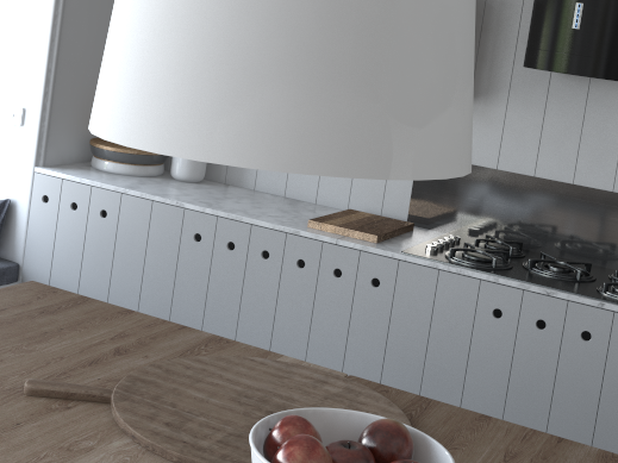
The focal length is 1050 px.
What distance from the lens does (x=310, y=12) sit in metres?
1.01

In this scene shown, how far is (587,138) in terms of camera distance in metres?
4.04

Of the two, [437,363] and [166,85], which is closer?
[166,85]

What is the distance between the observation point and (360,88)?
104 cm

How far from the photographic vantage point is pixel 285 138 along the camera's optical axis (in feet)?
3.36

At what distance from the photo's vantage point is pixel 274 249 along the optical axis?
404 centimetres

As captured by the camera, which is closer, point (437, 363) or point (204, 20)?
point (204, 20)

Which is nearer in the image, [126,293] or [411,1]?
[411,1]

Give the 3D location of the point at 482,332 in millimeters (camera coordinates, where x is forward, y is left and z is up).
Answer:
(3724, -606, -347)

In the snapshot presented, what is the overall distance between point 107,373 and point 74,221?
2267 millimetres

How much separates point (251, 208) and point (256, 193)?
1.23ft

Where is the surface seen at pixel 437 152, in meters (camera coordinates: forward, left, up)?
(1.10, -0.13, 0.08)

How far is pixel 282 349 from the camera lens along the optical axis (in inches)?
161

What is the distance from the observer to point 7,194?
4588 mm

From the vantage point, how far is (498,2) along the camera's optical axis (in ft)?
13.5

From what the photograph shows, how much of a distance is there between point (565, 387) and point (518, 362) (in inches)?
6.8

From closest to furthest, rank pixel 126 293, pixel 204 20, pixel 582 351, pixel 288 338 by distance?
1. pixel 204 20
2. pixel 582 351
3. pixel 288 338
4. pixel 126 293

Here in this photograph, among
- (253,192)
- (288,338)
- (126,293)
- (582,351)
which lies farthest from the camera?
(253,192)

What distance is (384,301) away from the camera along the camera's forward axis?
3.87 meters

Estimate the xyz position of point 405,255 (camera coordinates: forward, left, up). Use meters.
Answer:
(3.82, -0.35, -0.08)

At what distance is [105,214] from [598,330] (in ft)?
8.11

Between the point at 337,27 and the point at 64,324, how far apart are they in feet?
5.53

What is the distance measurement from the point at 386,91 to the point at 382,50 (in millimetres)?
41
